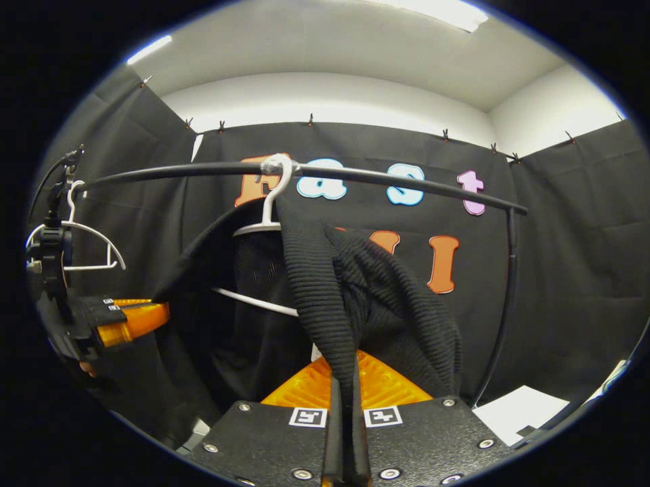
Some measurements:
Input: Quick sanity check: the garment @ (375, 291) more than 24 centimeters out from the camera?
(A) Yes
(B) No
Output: B
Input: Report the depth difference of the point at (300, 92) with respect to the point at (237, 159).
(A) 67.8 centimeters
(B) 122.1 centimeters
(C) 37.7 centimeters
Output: A
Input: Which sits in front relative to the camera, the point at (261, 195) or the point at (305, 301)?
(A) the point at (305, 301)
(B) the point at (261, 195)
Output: A
